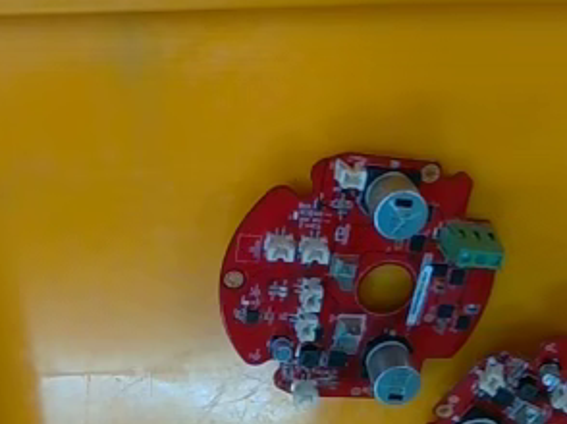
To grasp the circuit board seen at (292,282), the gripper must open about 3.6 in.
